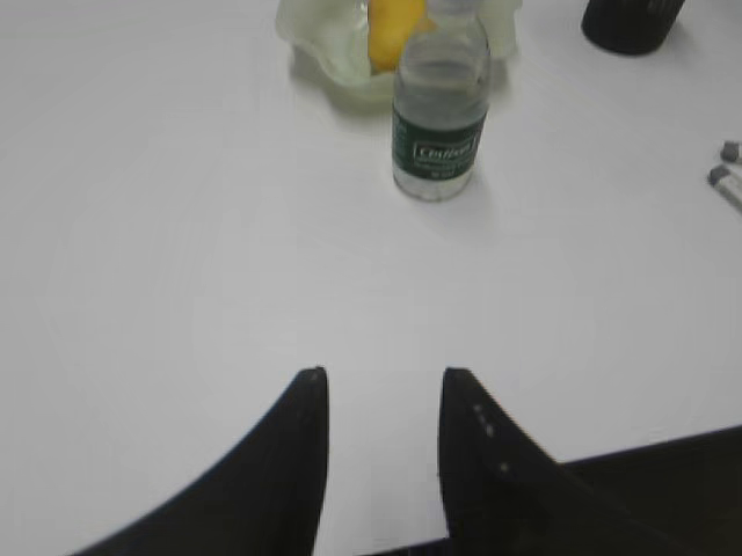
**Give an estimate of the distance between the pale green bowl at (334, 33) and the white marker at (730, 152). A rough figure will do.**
352 millimetres

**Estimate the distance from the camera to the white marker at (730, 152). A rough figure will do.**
450 millimetres

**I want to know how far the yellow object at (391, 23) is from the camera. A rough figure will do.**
475 millimetres

